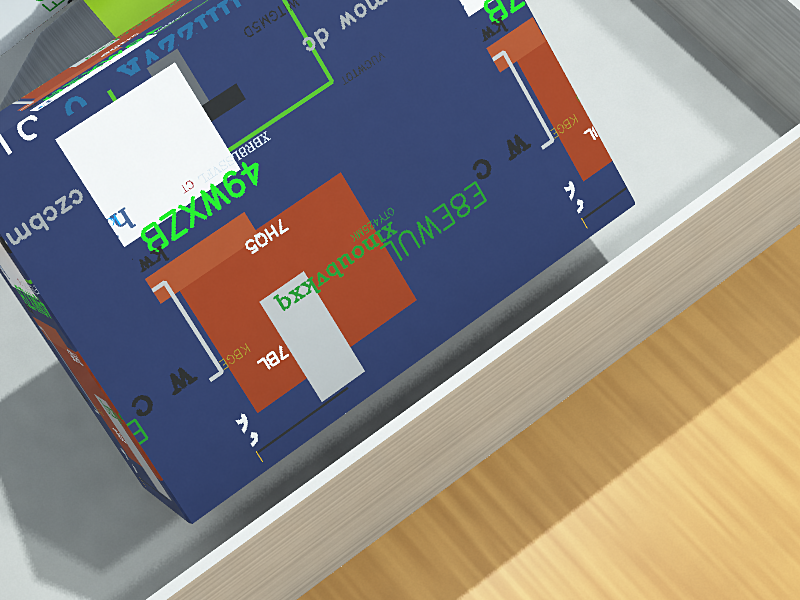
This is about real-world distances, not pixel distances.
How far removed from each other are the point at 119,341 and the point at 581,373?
7.47 inches

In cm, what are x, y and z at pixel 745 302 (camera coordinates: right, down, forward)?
(14.1, 0.1, 77.1)

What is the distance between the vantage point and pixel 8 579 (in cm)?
73.0

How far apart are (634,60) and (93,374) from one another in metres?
0.30

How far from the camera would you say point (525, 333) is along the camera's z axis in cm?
68.6

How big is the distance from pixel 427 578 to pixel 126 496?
0.12 metres

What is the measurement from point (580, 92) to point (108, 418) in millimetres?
262

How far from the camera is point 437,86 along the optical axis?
0.70m

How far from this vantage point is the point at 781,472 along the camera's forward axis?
2.406 ft

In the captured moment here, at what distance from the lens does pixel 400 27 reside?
0.69m

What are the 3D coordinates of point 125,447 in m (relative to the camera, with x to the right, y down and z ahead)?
(-0.103, 0.055, 0.710)

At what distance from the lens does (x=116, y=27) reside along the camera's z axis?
30.19 inches

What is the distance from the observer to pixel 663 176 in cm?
80.0

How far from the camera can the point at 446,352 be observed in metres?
0.77

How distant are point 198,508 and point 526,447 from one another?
14.0cm

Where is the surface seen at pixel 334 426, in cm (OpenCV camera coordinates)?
(-2.6, 5.0, 75.3)

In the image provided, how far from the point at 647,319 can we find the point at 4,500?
0.868 ft

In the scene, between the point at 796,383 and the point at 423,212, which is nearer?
the point at 423,212

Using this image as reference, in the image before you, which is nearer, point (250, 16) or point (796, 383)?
point (250, 16)

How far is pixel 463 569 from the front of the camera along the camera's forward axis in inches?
28.45
